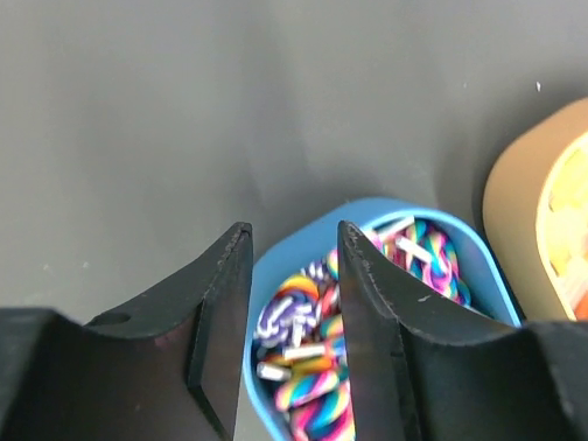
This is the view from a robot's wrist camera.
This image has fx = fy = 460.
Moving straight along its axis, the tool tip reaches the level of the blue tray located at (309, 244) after 0.5 in.
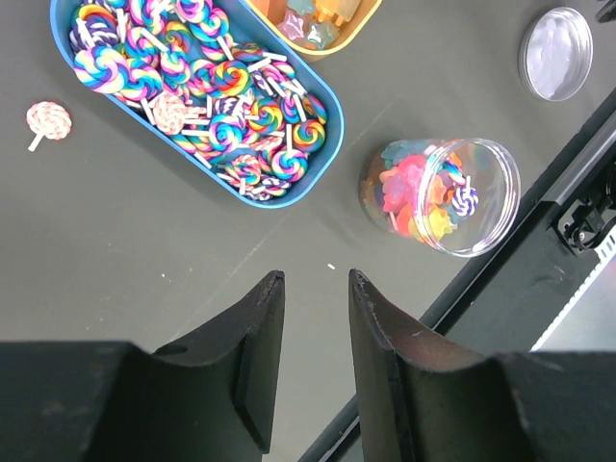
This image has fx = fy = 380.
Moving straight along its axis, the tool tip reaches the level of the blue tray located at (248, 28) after 7.6 in.
